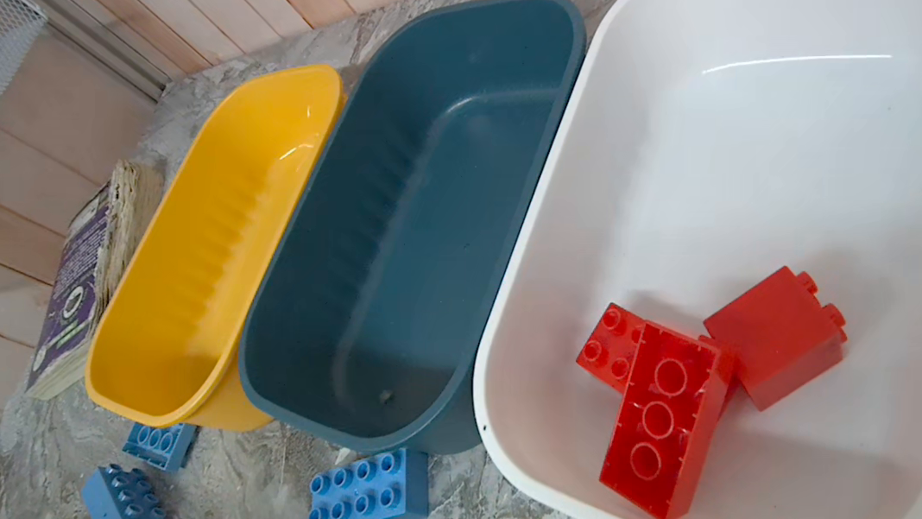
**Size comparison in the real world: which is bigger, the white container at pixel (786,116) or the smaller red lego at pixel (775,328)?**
the white container

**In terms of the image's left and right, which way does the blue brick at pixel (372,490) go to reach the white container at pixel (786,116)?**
right

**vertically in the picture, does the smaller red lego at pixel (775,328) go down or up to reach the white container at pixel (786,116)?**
up

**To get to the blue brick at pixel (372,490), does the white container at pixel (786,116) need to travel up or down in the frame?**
down

